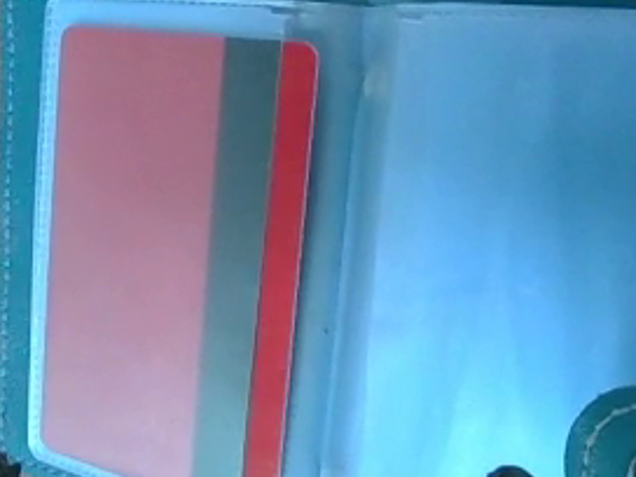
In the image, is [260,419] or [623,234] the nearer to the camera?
[623,234]

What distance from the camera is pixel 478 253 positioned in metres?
0.14

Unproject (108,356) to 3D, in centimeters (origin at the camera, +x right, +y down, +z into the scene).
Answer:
(-4.0, 2.2, 17.4)

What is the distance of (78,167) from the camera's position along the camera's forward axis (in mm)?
172

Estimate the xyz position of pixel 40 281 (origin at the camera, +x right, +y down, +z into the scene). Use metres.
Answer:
(-0.055, 0.009, 0.180)

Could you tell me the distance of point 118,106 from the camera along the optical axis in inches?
6.51

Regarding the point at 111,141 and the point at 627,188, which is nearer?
the point at 627,188

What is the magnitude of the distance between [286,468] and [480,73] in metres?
0.07

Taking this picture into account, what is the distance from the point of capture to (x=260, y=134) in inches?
6.05

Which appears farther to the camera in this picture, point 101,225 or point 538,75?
point 101,225

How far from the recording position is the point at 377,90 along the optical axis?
146mm

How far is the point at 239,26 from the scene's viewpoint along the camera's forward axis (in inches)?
6.00

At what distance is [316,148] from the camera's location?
151 mm

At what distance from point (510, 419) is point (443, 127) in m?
0.04

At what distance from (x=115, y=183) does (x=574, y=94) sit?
0.274ft

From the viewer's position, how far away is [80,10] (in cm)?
16.6

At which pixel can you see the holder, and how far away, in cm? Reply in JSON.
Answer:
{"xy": [548, 195], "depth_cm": 13.0}

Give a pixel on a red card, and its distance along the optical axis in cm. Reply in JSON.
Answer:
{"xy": [162, 265], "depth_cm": 16.6}

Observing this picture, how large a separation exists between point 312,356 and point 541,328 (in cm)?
4.2
